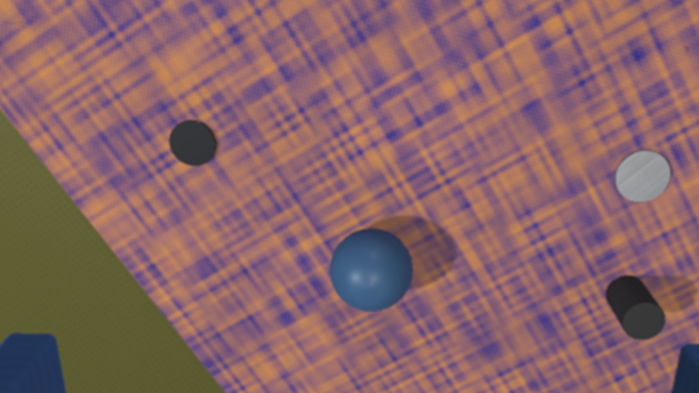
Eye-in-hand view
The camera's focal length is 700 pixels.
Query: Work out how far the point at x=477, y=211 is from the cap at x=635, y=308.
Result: Around 8.6 centimeters.
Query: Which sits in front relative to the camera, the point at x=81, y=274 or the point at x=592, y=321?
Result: The point at x=592, y=321 is closest.
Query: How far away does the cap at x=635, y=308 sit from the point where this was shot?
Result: Looks like 32.0 centimeters.
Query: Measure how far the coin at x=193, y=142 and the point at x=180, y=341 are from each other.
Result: About 105.2 centimeters.
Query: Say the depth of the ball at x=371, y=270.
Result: The ball at x=371, y=270 sits about 31.3 centimeters away.
